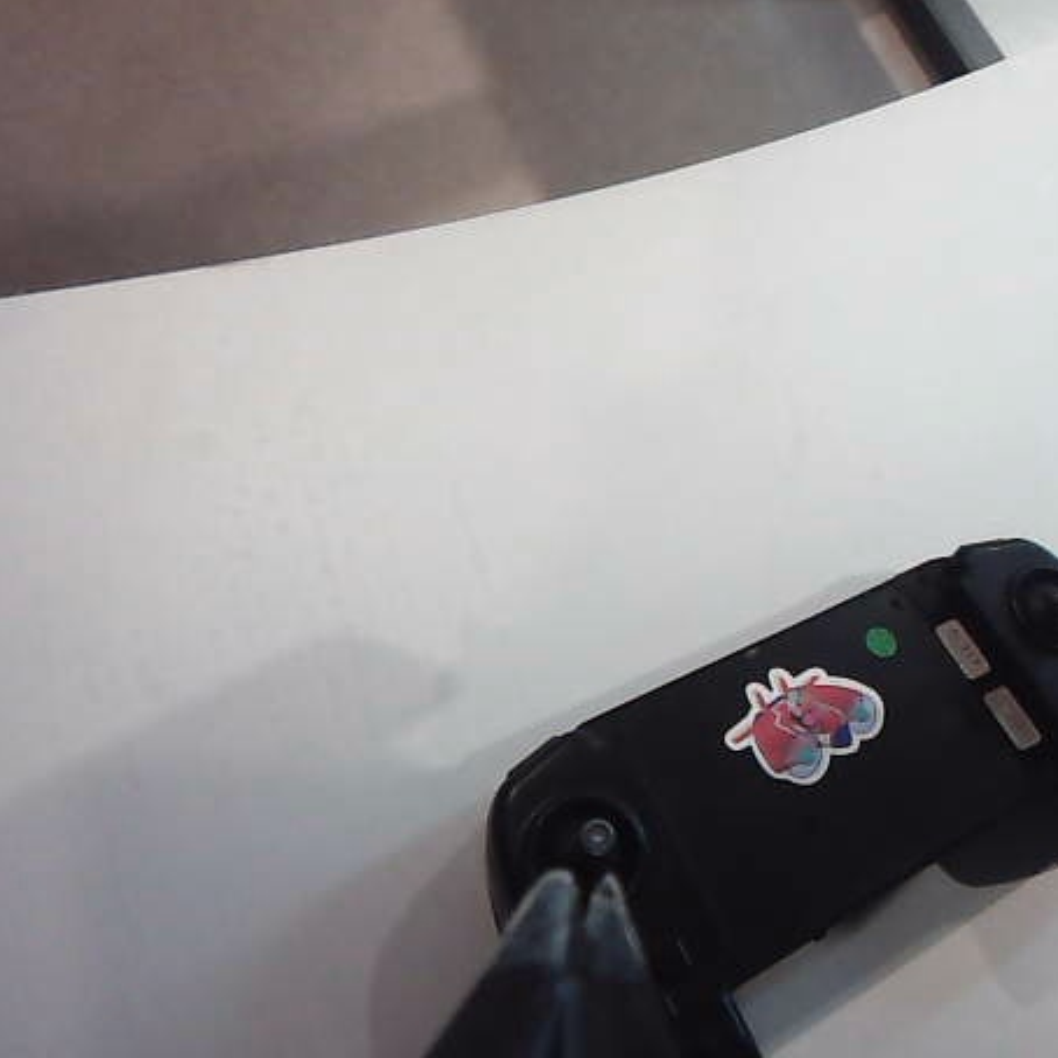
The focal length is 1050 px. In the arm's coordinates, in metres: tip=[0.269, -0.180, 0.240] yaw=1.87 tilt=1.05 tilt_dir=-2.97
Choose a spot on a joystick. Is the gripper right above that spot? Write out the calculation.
Joystick: at (597, 835)
Going straight down, the gripper lands at: (443, 1055)
Error right in the image ≈ 0.030 m
Error up in the image ≈ 0.049 m
Image right, in the arm's axes = (cos(yaw), sin(yaw)) = (cos(1.87), sin(1.87)) = (-0.295, 0.956)
Image up, in the arm's axes = (-sin(yaw), cos(yaw)) = (-0.956, -0.295)
Move = error right · image right + error up · image up = 0.030 · (-0.295, 0.956) + 0.049 · (-0.956, -0.295) = (-0.056, 0.014) m
Goal = tip + move = (0.269, -0.180) + (-0.056, 0.014) = (0.213, -0.166) m
Distance to move = √((-0.056)² + 0.014²) = 0.058 m
Lined up (within 0.02 m)? 0.058 ≥ 0.02, so no
